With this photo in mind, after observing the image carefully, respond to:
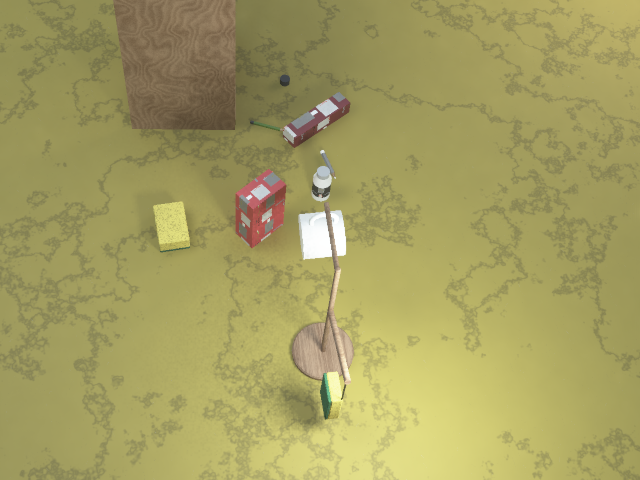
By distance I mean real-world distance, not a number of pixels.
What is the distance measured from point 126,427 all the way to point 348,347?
1.621 ft

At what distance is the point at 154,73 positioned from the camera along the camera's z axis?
219.7 cm

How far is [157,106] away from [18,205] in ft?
1.296

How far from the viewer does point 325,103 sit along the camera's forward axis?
7.880ft

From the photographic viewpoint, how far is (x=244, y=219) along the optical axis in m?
2.145

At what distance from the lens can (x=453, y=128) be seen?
2.443 metres

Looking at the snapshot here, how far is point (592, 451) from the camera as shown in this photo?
2027 mm

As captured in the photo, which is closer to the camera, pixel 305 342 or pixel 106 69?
pixel 305 342

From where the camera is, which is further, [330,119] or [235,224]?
[330,119]

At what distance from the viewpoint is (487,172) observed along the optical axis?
2.380 meters

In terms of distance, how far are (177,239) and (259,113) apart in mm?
436

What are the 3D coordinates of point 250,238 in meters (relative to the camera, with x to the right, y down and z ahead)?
(-0.157, -0.003, 2.186)

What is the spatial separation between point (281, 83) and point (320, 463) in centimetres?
99.2

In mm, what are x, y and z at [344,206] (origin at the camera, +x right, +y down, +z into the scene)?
(58, -79, 2297)

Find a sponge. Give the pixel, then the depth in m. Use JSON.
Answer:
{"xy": [331, 395], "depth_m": 1.865}

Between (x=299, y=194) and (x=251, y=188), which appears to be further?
(x=299, y=194)

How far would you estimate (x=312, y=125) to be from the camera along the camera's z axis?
2363 mm

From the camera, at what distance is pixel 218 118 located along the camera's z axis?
2.346 meters
